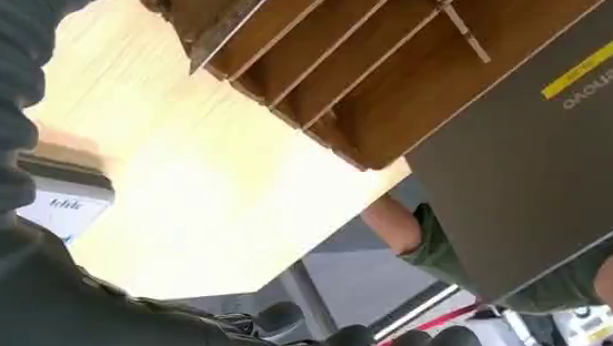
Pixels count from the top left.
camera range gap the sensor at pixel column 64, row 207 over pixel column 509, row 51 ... 11.3 centimetres
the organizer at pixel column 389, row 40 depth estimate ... 25.8 centimetres
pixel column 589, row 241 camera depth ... 34.8 centimetres
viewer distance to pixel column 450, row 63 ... 29.1 centimetres
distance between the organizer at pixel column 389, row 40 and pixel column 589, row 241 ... 23.2 centimetres
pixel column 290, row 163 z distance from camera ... 54.4 centimetres
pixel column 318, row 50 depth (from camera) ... 25.3 centimetres
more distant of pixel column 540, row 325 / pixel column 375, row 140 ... Pixel column 540, row 325
